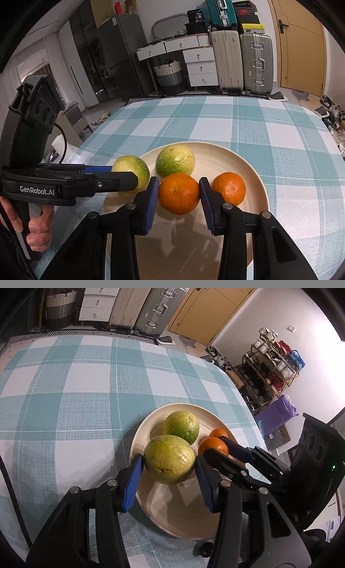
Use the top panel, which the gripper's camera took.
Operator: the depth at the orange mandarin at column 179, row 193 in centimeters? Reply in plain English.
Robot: I'd estimate 10.6 cm.
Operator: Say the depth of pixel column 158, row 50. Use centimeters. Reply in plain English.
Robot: It's 138.0 cm away.
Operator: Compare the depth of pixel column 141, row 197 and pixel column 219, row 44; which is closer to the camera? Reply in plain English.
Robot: Closer: pixel column 141, row 197
